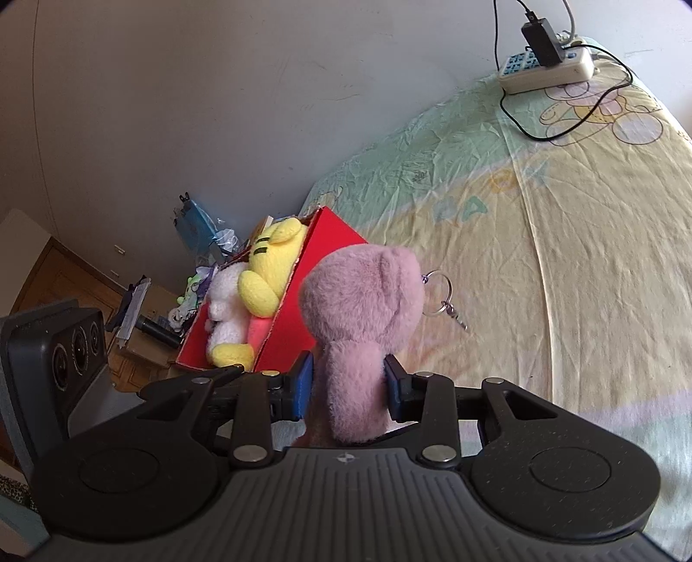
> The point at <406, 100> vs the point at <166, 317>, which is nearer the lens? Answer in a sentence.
The closer one is the point at <406, 100>.
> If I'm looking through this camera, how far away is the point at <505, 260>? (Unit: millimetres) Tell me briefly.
285 mm from the camera.
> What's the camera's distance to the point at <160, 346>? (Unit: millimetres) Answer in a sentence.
I'd estimate 1253 mm.
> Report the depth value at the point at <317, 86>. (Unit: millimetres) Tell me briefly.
620 mm, roughly.
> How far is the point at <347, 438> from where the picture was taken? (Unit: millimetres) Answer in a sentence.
That's 113 mm.
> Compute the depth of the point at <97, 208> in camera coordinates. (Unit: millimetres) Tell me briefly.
Maybe 1280 mm.
